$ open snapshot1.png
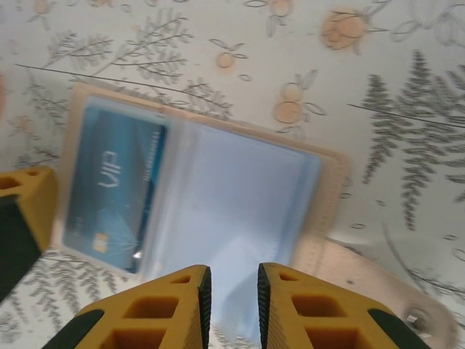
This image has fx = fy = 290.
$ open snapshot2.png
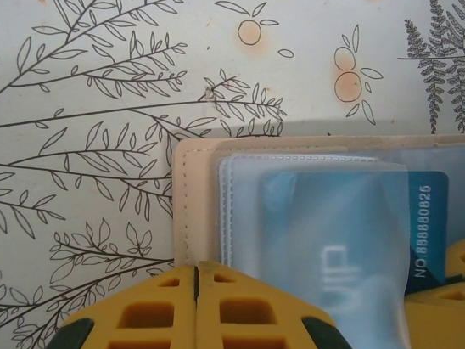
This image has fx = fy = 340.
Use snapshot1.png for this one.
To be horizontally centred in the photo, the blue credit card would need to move right.
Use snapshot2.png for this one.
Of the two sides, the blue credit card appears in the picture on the right.
